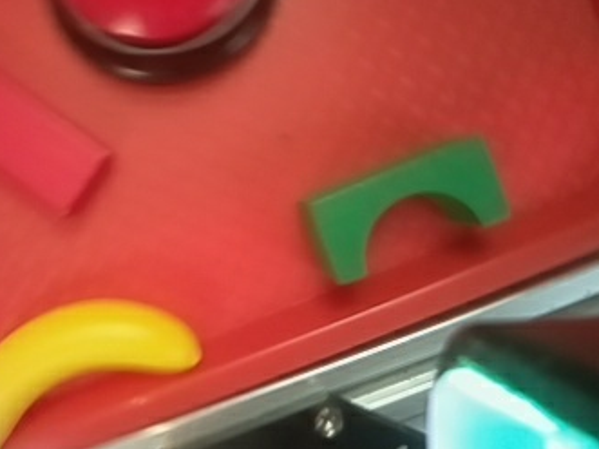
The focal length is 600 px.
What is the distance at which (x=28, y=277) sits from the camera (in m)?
0.216

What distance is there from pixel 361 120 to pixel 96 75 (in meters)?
0.102

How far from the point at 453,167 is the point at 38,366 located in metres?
0.156

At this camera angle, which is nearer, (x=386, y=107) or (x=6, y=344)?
(x=6, y=344)

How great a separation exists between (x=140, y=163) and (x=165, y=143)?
12 millimetres

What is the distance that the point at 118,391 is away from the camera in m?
0.212

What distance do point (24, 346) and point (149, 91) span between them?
0.340ft

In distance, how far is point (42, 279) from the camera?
216mm

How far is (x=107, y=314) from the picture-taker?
0.662 ft

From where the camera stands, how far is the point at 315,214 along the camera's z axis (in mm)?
200

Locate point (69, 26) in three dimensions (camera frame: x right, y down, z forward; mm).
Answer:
(-82, -72, 204)

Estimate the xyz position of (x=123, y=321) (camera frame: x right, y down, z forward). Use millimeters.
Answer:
(-60, 34, 201)

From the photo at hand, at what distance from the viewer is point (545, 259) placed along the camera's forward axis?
22.3 centimetres

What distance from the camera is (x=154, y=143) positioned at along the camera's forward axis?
0.723 feet

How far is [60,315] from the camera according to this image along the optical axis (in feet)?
0.658

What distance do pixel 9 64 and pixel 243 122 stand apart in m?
0.093

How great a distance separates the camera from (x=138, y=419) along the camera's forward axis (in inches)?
8.29

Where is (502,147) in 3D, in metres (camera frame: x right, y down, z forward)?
(0.077, -0.029, 0.236)

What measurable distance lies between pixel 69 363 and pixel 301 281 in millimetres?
89

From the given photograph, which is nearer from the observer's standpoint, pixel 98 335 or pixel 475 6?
pixel 98 335
